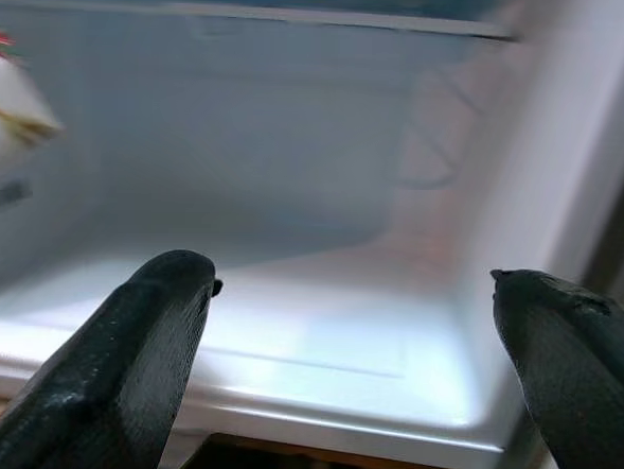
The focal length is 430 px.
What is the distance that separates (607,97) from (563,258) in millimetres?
63

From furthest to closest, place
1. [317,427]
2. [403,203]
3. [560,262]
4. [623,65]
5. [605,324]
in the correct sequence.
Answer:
1. [403,203]
2. [317,427]
3. [560,262]
4. [623,65]
5. [605,324]

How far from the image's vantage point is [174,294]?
0.077m

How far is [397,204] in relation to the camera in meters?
0.391

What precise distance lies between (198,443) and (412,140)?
0.911 ft

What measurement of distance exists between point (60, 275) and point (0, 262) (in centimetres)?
4.0

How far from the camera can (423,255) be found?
37.5cm

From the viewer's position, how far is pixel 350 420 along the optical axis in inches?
9.35

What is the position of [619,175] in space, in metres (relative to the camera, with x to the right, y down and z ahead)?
(0.111, -0.021, 0.153)

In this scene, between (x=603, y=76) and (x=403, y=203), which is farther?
(x=403, y=203)

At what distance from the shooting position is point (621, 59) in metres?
0.143

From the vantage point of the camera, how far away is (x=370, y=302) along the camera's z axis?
0.320 metres

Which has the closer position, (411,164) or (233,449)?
(233,449)

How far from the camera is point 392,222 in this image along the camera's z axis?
0.395 metres

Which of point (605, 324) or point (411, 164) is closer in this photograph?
point (605, 324)

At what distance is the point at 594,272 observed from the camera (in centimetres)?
16.2

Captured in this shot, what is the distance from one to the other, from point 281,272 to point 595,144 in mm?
246

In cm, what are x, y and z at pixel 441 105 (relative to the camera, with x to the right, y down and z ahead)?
(10.4, -10.4, 34.4)

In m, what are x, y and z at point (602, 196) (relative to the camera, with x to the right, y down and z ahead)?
(0.109, -0.014, 0.159)

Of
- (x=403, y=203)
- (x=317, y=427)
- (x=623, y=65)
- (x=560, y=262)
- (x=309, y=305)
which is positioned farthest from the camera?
(x=403, y=203)

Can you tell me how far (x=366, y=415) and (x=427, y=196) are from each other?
21.0cm

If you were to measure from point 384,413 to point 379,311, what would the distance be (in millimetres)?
89

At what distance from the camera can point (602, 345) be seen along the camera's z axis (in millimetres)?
65
